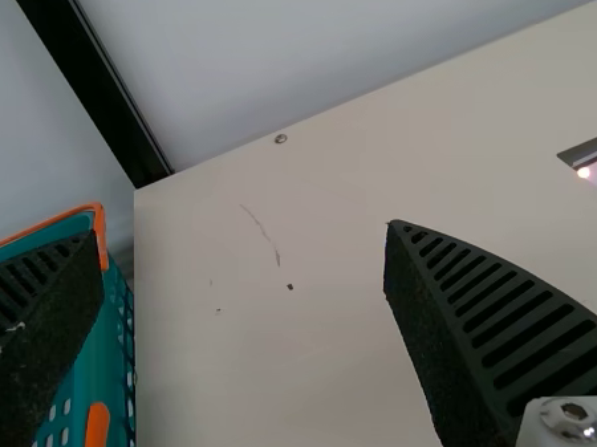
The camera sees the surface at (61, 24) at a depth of 44.3 centimetres.
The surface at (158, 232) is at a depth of 48.1 centimetres.
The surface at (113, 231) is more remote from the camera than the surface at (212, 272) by 16.5 centimetres.
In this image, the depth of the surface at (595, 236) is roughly 35.2 centimetres.
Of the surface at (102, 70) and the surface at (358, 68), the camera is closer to the surface at (102, 70).
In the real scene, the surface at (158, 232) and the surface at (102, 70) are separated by 16.1 centimetres, point to point.
